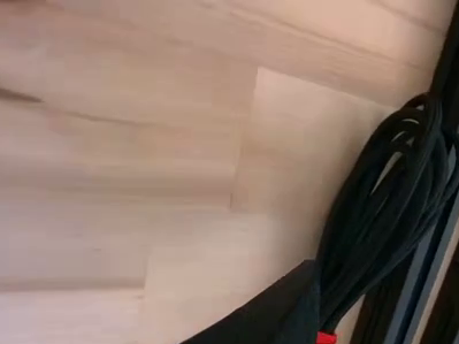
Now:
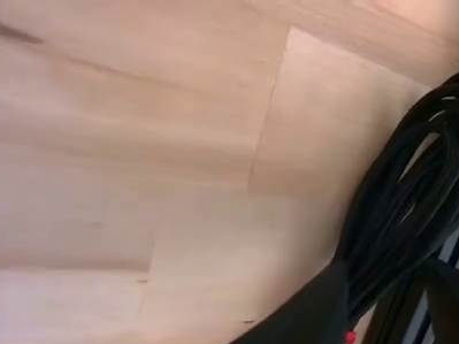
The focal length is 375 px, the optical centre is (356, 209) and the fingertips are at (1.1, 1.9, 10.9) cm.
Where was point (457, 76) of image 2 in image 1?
[415, 99]
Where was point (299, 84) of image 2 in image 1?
[270, 116]
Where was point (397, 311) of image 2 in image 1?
[379, 313]
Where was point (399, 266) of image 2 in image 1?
[372, 270]
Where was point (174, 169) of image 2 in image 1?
[161, 198]
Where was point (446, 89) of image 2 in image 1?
[405, 112]
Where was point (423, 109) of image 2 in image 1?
[386, 131]
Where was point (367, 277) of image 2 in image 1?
[344, 282]
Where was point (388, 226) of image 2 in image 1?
[363, 235]
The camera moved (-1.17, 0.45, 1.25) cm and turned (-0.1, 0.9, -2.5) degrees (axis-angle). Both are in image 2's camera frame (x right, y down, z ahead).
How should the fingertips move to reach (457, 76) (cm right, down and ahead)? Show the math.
In image 1: (415, 99)
Lens distortion: small
With the camera's turn undone = (415, 99) rotated by (0.1, -0.9, 2.5) degrees = (414, 101)
Shift in x = 414 - 457 = -43 px
Pixels from centre = 414 - 356 = 58 px
Depth = (focal length * move right - pixels from centre * move ahead) / shift = (375 * (-1.17) - 58 * 1.25) / (-43) = (-438.75 - 72.5) / (-43) = -511.25 / (-43) = 11.9 cm
Right of the camera = (x - centre x) * depth / focal length = (457 - 356) * 11.9 / 375 = 3.2 cm
Down from the camera = (y - centre y) * depth / focal length = (76 - 209) * 11.9 / 375 = -4.2 cm
From the fingertips = (right, down, depth) - fingertips = (3.2, -4.2, 11.9) - (1.1, 1.9, 10.9) = (2.1, -6.1, 1.0) cm
Would the fingertips close on that exact spot? no
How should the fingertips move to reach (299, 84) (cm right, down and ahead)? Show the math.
In image 1: (270, 116)
Lens distortion: small
With the camera's turn undone = (270, 116) rotated by (0.1, -0.9, 2.5) degrees = (268, 111)
Shift in x = 268 - 299 = -31 px
Pixels from centre = 268 - 356 = -88 px
Depth = (focal length * move right - pixels from centre * move ahead) / shift = (375 * (-1.17) - (-88) * 1.25) / (-31) = (-438.75 - (-110)) / (-31) = -328.75 / (-31) = 10.6 cm
Right of the camera = (x - centre x) * depth / focal length = (299 - 356) * 10.6 / 375 = -1.6 cm
Down from the camera = (y - centre y) * depth / focal length = (84 - 209) * 10.6 / 375 = -3.5 cm
From the fingertips = (right, down, depth) - fingertips = (-1.6, -3.5, 10.6) - (1.1, 1.9, 10.9) = (-2.7, -5.4, -0.3) cm
Would the fingertips close on that exact spot? no
